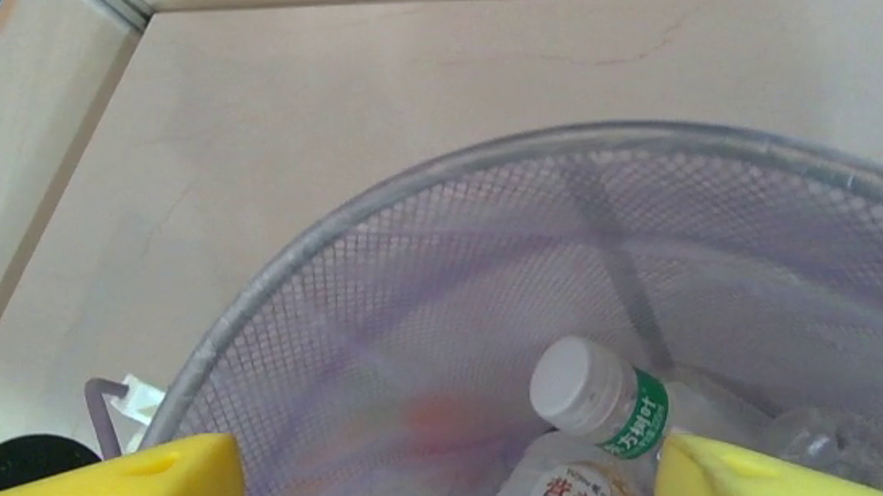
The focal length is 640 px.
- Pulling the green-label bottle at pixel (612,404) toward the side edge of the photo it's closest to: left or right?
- Right.
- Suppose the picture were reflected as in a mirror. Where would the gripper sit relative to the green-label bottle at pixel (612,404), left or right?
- Right.
